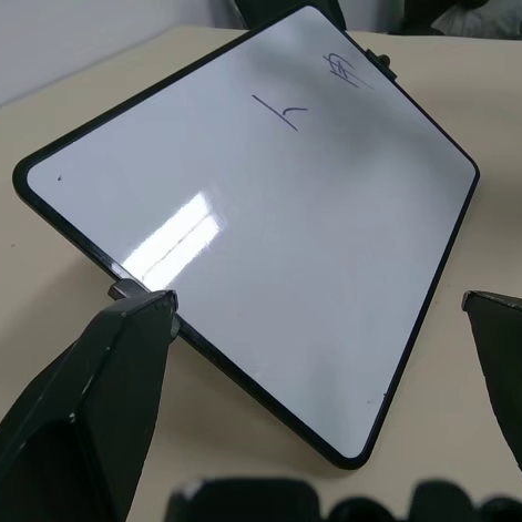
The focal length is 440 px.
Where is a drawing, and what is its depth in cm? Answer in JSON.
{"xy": [334, 60], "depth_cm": 31.8}
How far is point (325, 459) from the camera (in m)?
0.204
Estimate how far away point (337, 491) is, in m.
0.193
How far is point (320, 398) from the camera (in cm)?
20.2
